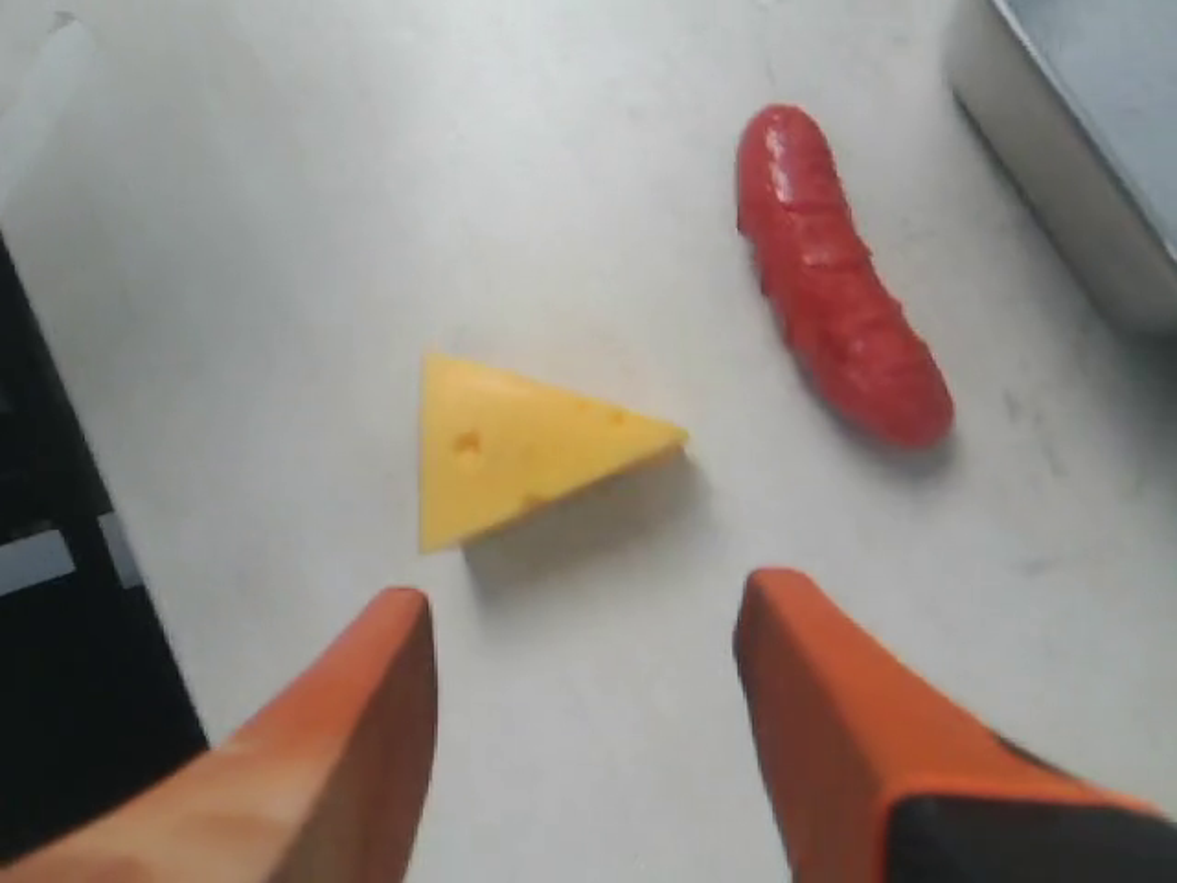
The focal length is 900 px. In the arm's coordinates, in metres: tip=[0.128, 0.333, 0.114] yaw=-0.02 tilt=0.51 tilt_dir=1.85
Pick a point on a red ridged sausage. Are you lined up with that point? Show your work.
Red ridged sausage: pixel (852, 339)
Spot straight below the gripper: (659, 589)
Error right in the picture ≈ 0.049 m
Error up in the picture ≈ 0.065 m
Picture right, in the arm's axes = (cos(yaw), sin(yaw)) = (cos(-0.02), sin(-0.02)) = (1.000, -0.020)
Picture up, in the arm's axes = (-sin(yaw), cos(yaw)) = (0.020, 1.000)
Move = error right · picture right + error up · picture up = 0.049 · (1.000, -0.020) + 0.065 · (0.020, 1.000) = (0.050, 0.064) m
Target = tip + move = (0.128, 0.333) + (0.050, 0.064) = (0.178, 0.397) m
Distance to move = √(0.050² + 0.064²) = 0.081 m
Lined up (within 0.02 m)? 0.081 ≥ 0.02, so no
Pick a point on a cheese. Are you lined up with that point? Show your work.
Cheese: pixel (512, 442)
Spot straight below the gripper: (659, 589)
Error right in the picture ≈ -0.035 m
Error up in the picture ≈ 0.037 m
Picture right, in the arm's axes = (cos(yaw), sin(yaw)) = (cos(-0.02), sin(-0.02)) = (1.000, -0.020)
Picture up, in the arm's axes = (-sin(yaw), cos(yaw)) = (0.020, 1.000)
Move = error right · picture right + error up · picture up = -0.035 · (1.000, -0.020) + 0.037 · (0.020, 1.000) = (-0.034, 0.038) m
Target = tip + move = (0.128, 0.333) + (-0.034, 0.038) = (0.094, 0.371) m
Distance to move = √((-0.034)² + 0.038²) = 0.051 m
Lined up (within 0.02 m)? 0.051 ≥ 0.02, so no
